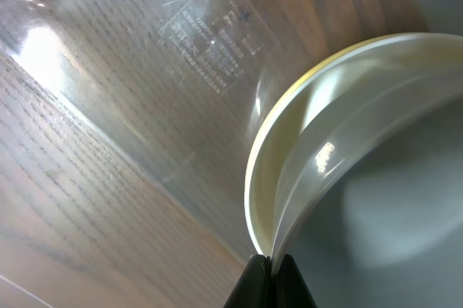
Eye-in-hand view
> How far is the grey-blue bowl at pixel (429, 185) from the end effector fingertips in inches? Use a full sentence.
The grey-blue bowl at pixel (429, 185) sits 3.8 inches from the gripper's fingertips.
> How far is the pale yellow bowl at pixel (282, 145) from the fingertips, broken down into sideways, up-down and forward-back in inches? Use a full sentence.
The gripper-frame move from the fingertips to the pale yellow bowl at pixel (282, 145) is 0.3 inches to the right, 0.4 inches up and 3.3 inches forward.
